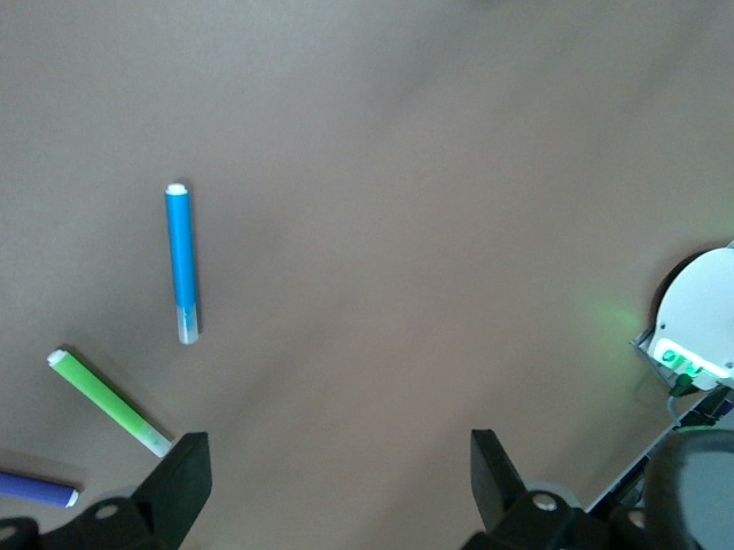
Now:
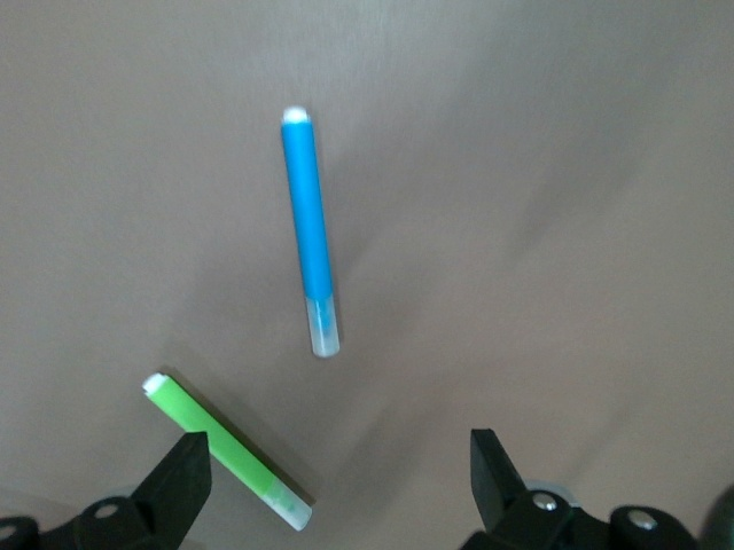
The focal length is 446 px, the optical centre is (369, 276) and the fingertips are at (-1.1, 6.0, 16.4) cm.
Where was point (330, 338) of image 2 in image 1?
[192, 332]
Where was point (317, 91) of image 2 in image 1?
[195, 170]
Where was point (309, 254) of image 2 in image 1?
[180, 279]
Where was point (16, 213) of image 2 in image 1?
out of view
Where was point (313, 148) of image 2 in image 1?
[189, 211]
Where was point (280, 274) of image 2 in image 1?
[159, 286]
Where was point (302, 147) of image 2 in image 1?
[180, 210]
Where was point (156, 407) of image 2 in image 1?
[57, 374]
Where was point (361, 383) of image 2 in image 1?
[213, 361]
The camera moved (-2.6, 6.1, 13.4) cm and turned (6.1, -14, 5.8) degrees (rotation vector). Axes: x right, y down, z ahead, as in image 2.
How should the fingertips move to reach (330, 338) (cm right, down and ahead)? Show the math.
In image 1: (192, 332)
Lens distortion: small
With the camera's turn undone = (192, 332) rotated by (-6.1, 14, -5.8) degrees = (315, 388)
Shift in y = 388 - 338 = 50 px
Pixels from centre = 388 - 276 = 112 px
Depth = (focal length · move down - pixels from centre · move ahead) / shift = (446 · 6.1 - 112 · 13.4) / 50 = (2720.6 - 1500.8) / 50 = 1219.8 / 50 = 24.4 cm
Right of the camera = (x - centre x) · depth / focal length = (330 - 369) · 24.4 / 446 = -2.1 cm
Down from the camera = (y - centre y) · depth / focal length = (338 - 276) · 24.4 / 446 = 3.4 cm
Offset = (right, down, depth) - fingertips = (-2.1, 3.4, 24.4) - (-1.1, 6.0, 16.4) = (-1.0, -2.6, 8.0) cm
Would the fingertips close on that exact spot? no
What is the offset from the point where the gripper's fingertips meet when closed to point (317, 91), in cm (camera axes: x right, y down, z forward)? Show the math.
In image 1: (195, 170)
Lens distortion: small
With the camera's turn undone = (195, 170) rotated by (-6.1, 14, -5.8) degrees = (307, 236)
Shift in y = 236 - 91 = 145 px
Pixels from centre = 236 - 276 = -40 px
Depth = (focal length · move down - pixels from centre · move ahead) / shift = (446 · 6.1 - (-40) · 13.4) / 145 = (2720.6 - (-536)) / 145 = 3256.6 / 145 = 22.5 cm
Right of the camera ≈ -2.7 cm
Down from the camera ≈ -9.5 cm
Offset = (right, down, depth) - fingertips = (-2.7, -9.5, 22.5) - (-1.1, 6.0, 16.4) = (-1.6, -15.5, 6.1) cm
Would the fingertips close on that exact spot? no
